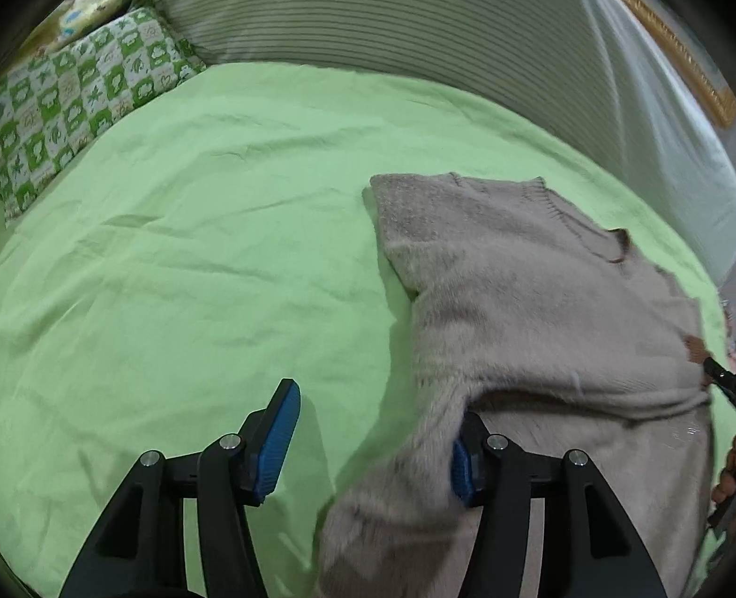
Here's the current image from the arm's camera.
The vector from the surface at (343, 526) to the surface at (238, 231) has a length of 6.0 inches.
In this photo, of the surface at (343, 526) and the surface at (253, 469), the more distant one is the surface at (343, 526).
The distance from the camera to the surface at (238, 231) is 5.8 inches.
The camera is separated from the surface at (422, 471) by 3.3 inches.
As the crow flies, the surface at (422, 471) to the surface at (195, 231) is 6.4 inches.
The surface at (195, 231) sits 5.5 inches from the camera.
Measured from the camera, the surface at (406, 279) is 6.1 inches away.
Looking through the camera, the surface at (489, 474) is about 2.6 inches away.
